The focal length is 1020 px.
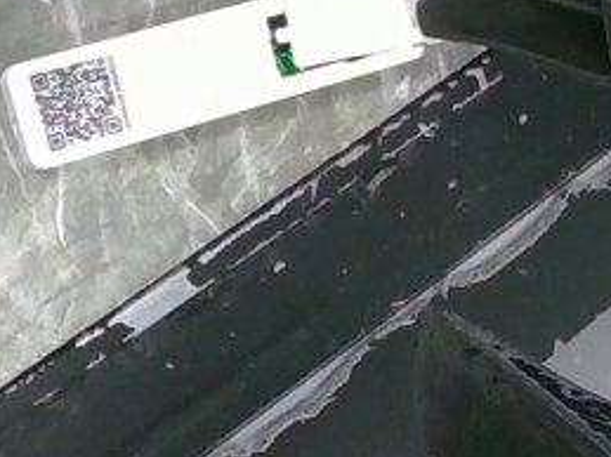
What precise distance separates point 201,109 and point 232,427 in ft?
0.383

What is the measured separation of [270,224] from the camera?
37.5cm

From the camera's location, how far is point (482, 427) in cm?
12.1

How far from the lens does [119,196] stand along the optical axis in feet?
1.152

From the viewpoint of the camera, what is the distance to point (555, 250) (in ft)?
1.383

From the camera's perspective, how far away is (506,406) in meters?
0.114

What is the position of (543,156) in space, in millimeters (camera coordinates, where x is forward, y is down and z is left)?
(423, -29, -93)

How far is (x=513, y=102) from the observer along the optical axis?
41.6 cm

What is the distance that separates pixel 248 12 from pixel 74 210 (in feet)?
0.296

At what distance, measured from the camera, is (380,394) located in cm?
39.2

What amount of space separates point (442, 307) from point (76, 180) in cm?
14.8

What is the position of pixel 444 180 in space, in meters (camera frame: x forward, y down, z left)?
(0.405, -0.019, -0.052)

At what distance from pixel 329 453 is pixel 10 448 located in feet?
0.386

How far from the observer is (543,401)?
0.108 meters

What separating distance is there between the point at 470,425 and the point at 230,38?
23.8cm

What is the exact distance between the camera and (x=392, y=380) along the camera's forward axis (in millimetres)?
394

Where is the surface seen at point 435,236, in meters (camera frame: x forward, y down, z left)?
(0.404, 0.003, -0.048)
